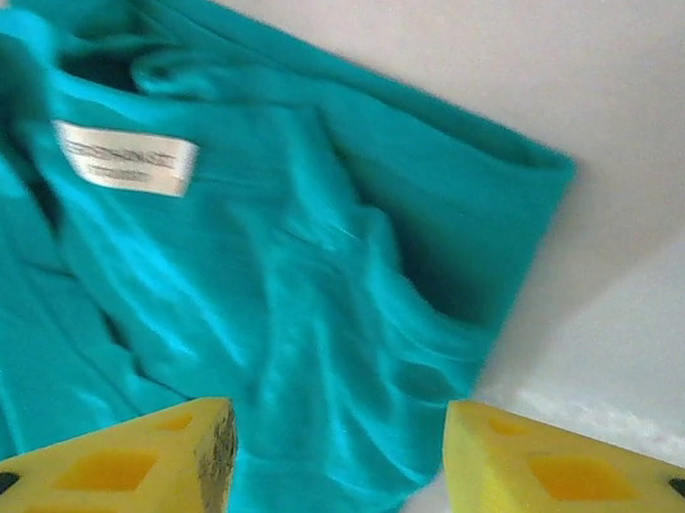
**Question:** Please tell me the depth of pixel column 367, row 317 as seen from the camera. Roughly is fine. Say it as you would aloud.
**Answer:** Thirteen centimetres.

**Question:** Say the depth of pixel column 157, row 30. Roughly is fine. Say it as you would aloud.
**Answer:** Sixteen centimetres.

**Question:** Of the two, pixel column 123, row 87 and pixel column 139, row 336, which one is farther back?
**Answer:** Pixel column 139, row 336.

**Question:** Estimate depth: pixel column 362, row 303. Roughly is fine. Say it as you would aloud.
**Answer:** Thirteen centimetres.

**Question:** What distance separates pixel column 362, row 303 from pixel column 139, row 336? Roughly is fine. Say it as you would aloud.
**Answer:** Eleven centimetres.

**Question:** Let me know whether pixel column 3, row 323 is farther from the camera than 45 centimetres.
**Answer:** No.

